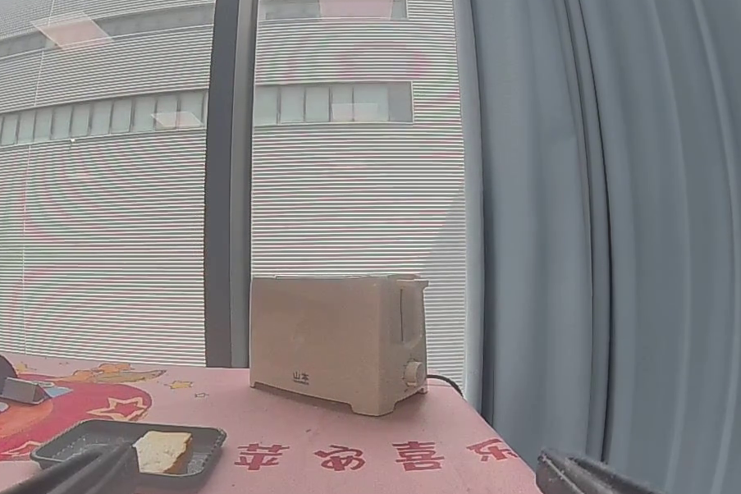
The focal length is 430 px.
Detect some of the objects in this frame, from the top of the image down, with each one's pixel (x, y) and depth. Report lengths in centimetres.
- beige toaster: [358, 342], 48.4 cm
- bread slice: [158, 452], 32.7 cm

